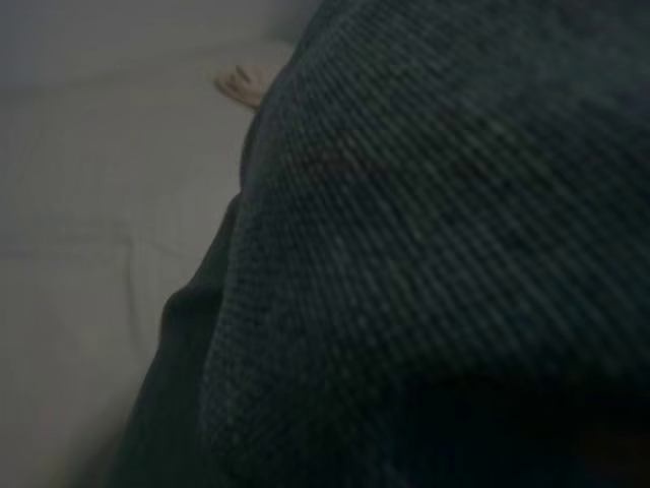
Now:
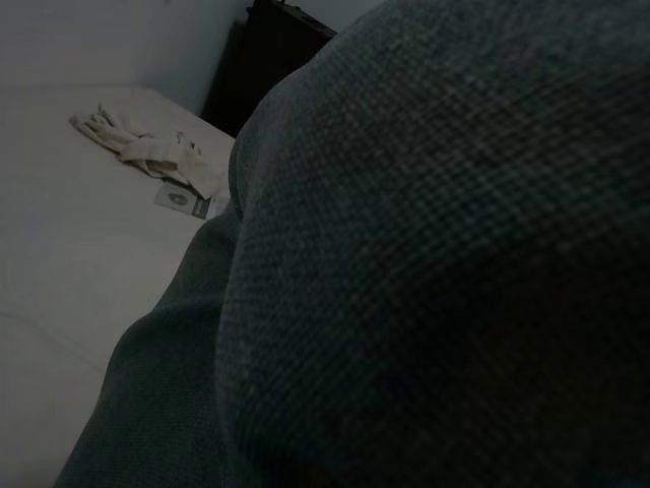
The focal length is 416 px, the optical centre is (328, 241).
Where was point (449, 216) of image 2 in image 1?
moved
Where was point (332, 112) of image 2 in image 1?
moved
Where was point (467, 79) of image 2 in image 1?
moved
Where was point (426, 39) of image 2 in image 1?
moved
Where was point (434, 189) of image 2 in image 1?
moved
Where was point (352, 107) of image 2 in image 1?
moved
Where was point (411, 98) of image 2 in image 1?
moved
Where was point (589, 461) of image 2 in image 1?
on the gripper
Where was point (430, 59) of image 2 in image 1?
moved
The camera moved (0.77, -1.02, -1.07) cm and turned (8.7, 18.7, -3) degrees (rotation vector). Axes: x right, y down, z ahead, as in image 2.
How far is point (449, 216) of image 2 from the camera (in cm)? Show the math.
Match in image 1: it moved, so can't triangulate
Estimated depth ~ 7.8 cm
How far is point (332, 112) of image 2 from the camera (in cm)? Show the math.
Match in image 1: it moved, so can't triangulate
Estimated depth ~ 8.6 cm
